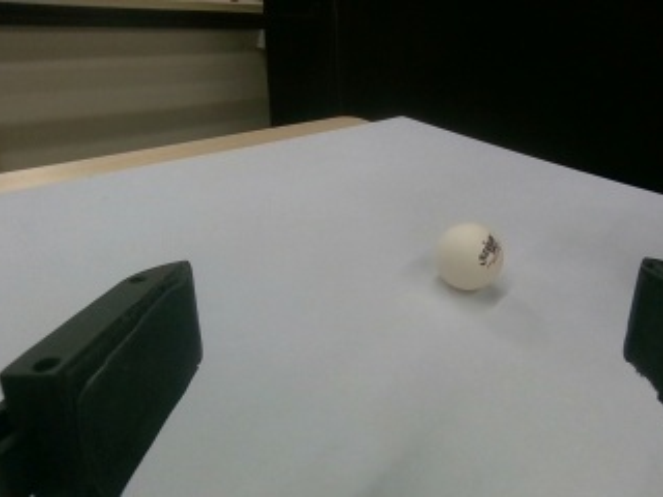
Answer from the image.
I want to know how far the ball at (469,255) is from the camera. Measure in cm. 24.9 cm
the ball at (469,255), width
Measure in cm. 3.7 cm
